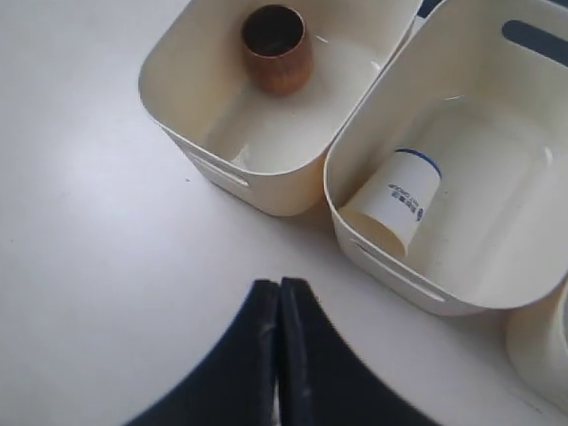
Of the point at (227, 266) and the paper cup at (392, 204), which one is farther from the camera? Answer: Farther: the point at (227, 266)
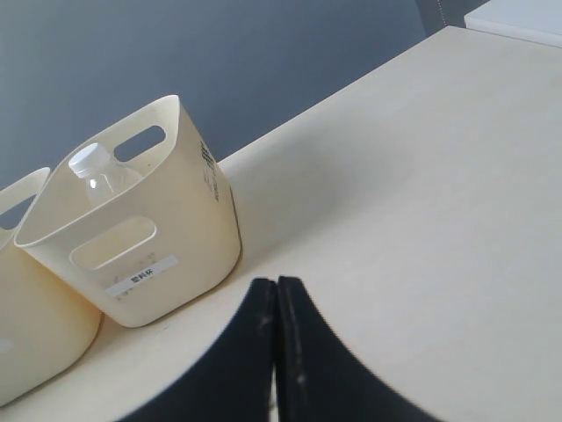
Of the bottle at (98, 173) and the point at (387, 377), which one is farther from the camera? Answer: Farther: the bottle at (98, 173)
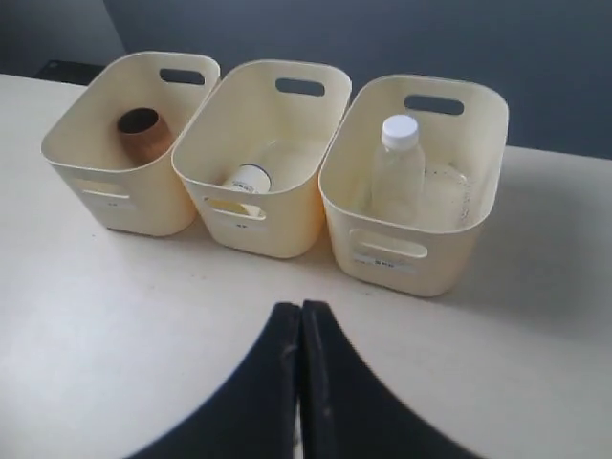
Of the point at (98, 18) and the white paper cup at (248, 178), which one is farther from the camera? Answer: Farther: the point at (98, 18)
